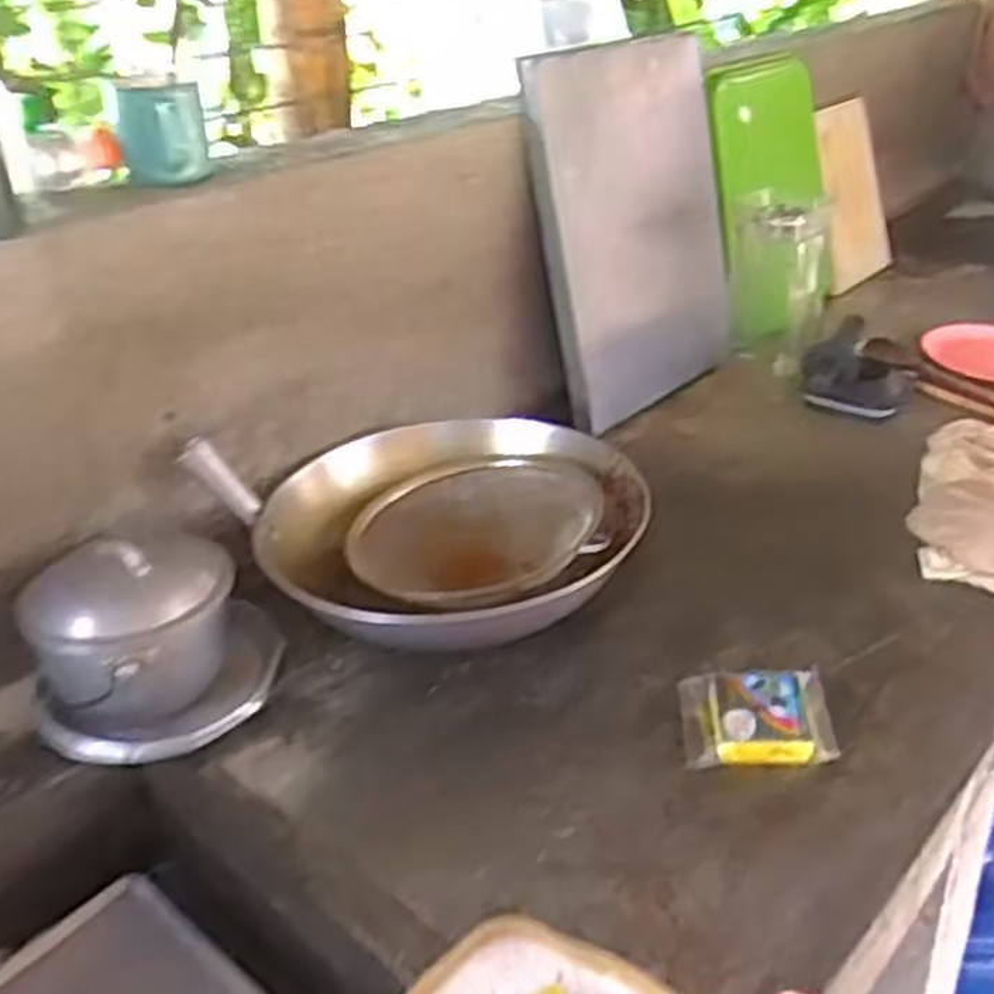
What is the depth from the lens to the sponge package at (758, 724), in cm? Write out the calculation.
Opposite edges: (681, 719), (830, 716)
Physical size across the view ≈ 12.7 cm
Size in the image = √((830 − 681)² + (719 − 716)²) = 149 px
Focal length ≈ 1040 px
Depth = focal length × physical size / size in the image = 1040 × 12.7 / 149 = 88.6 cm
